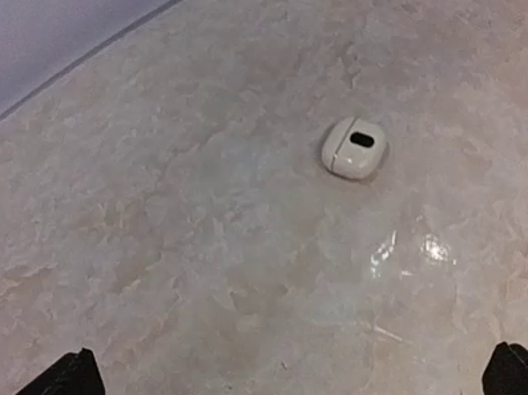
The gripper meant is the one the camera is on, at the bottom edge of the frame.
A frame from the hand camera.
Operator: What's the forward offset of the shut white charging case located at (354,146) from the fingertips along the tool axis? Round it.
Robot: 26 centimeters
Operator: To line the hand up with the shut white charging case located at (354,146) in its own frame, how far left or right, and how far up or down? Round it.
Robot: Right 5 centimeters, down 7 centimeters
